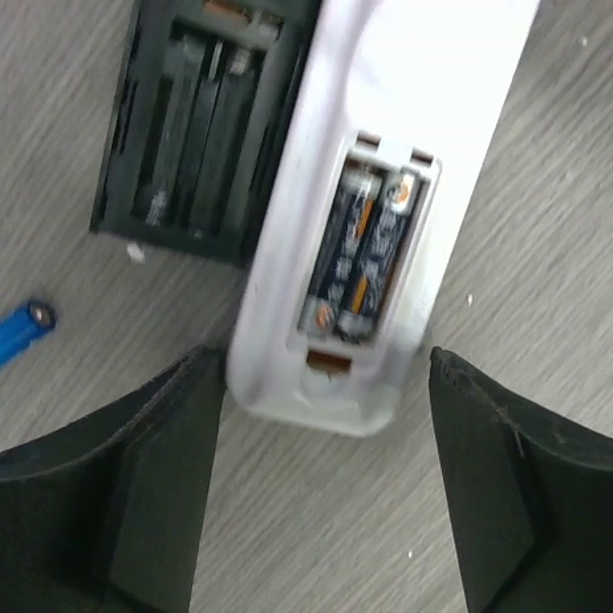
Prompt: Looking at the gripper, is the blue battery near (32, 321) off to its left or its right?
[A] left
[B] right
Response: [A] left

